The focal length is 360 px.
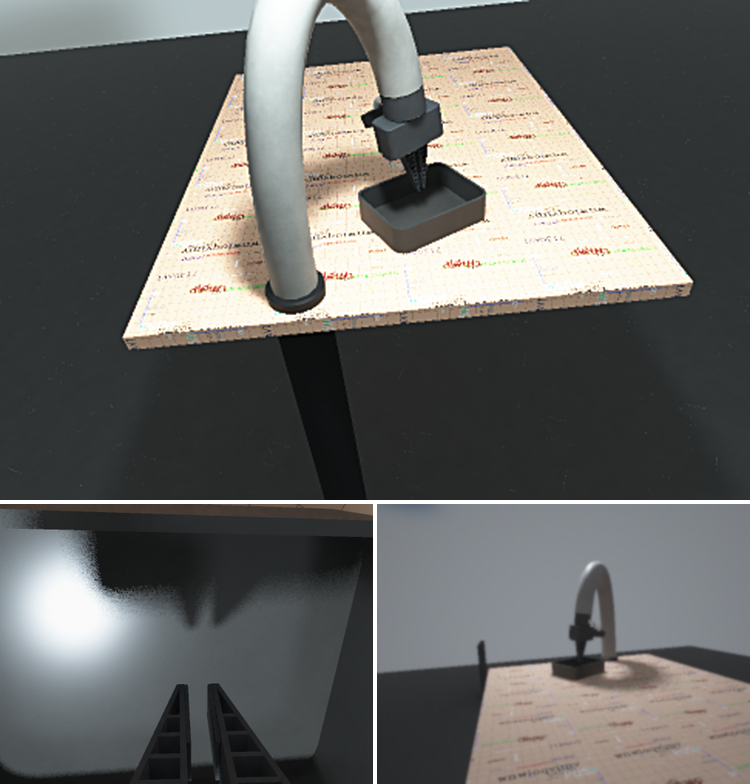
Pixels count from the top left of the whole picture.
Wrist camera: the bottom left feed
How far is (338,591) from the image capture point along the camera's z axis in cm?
16.6

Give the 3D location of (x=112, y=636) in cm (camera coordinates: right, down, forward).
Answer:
(-3.2, -0.3, 15.9)

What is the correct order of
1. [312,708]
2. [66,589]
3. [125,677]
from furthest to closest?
[312,708] > [125,677] > [66,589]

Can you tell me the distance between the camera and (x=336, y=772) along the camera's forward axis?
186mm

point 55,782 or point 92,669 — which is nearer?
point 92,669

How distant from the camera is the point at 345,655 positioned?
0.577 feet

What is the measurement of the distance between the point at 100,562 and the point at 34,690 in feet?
0.22

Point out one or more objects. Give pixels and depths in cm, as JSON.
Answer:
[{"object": "tray", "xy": [183, 623], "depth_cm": 16.1}]

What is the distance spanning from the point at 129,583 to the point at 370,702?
11.6 centimetres

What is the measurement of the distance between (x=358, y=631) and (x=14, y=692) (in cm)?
15.8

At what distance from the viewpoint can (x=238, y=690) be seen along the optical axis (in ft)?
0.59

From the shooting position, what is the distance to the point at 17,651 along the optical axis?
15.5 cm

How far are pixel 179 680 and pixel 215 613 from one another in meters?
0.04

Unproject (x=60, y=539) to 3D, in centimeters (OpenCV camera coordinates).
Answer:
(-4.8, -4.0, 13.9)

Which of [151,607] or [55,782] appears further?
[55,782]

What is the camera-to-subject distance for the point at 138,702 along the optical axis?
175 mm

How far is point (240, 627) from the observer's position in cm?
16.6

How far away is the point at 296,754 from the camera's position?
0.670 ft
